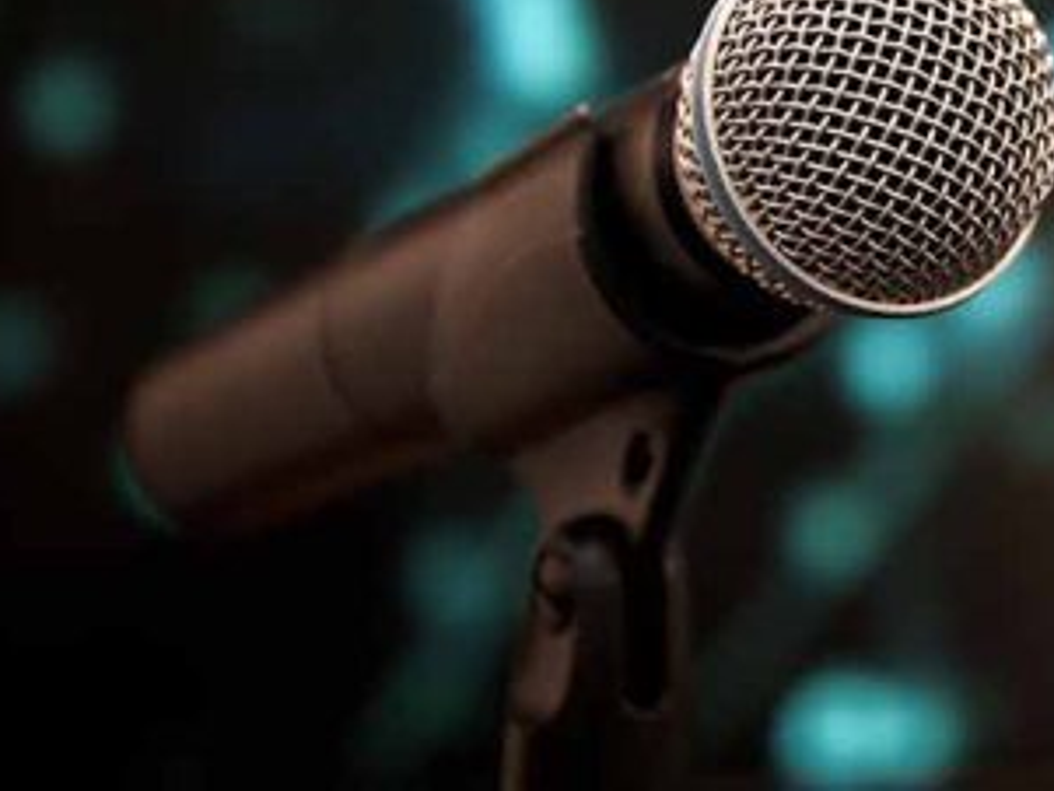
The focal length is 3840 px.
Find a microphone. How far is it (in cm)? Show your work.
Pixel: (642, 236)
Endpoints: (138, 481), (1048, 47)
Size in the image = √((1048 − 138)² + (481 − 47)²) = 1008 px
True size ≈ 13.8 cm
Distance = focal length × true size / size in the image = 3840 × 13.8 / 1008 = 52.6 cm
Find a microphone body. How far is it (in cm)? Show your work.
Pixel: (460, 334)
Endpoints: (131, 467), (698, 236)
Size in the image = √((698 − 131)² + (467 − 236)²) = 612 px
True size ≈ 8.9 cm
Distance = focal length × true size / size in the image = 3840 × 8.9 / 612 = 55.8 cm
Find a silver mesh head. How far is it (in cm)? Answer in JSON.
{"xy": [870, 124], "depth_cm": 49.7}
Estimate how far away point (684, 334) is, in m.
0.531
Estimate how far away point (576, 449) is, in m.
0.551
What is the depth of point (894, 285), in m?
0.504
